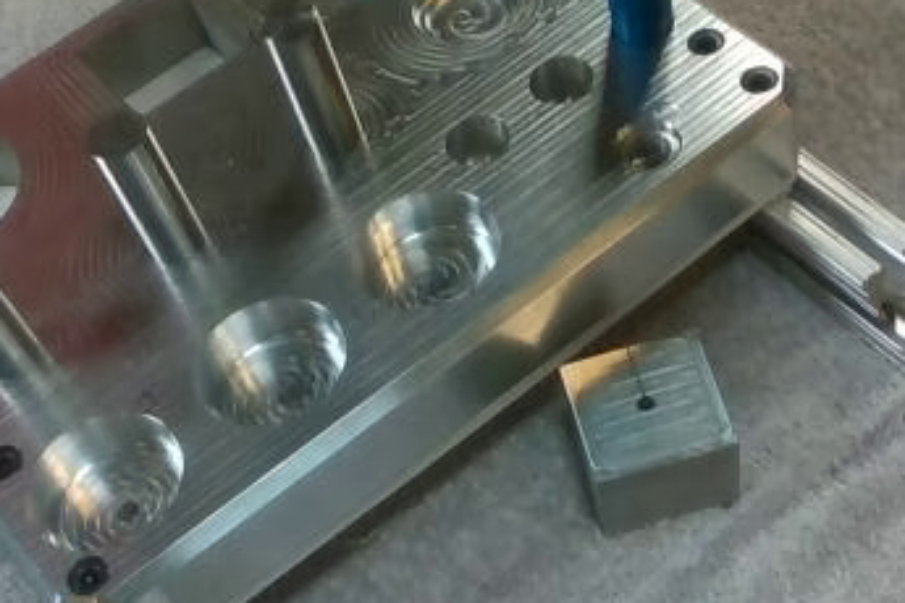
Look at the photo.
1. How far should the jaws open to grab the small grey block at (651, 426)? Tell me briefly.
About 3.9 cm.
